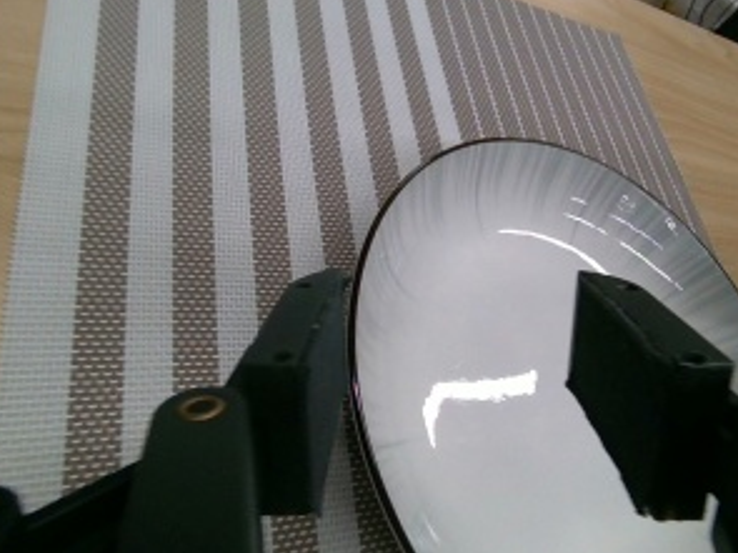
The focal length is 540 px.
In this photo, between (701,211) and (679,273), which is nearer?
(679,273)

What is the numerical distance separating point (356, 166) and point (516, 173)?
0.059 meters

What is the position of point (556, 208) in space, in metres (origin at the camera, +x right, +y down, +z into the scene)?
(0.074, -0.027, 0.209)

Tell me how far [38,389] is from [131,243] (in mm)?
43

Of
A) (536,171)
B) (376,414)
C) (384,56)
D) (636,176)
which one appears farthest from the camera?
(636,176)

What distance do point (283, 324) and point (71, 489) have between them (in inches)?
3.00

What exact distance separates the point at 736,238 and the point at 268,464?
310 mm

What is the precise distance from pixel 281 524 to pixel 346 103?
14.8 centimetres

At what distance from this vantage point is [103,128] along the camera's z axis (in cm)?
16.5

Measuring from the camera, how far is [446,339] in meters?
0.180

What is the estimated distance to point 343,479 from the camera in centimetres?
14.7

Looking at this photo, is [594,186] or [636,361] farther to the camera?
[594,186]

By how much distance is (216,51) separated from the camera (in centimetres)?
19.5

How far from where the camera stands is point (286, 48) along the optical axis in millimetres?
210

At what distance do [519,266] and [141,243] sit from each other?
0.426 ft

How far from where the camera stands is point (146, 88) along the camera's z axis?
0.580 feet

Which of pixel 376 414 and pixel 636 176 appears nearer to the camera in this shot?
pixel 376 414

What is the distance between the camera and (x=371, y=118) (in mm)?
212

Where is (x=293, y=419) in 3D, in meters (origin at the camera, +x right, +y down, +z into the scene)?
(-0.010, 0.019, 0.074)

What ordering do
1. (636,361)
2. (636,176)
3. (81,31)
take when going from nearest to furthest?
(636,361)
(81,31)
(636,176)

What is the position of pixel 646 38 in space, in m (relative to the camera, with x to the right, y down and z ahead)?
(0.188, -0.161, 0.354)

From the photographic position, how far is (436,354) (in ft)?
0.579

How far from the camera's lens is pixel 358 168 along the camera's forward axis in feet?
0.649
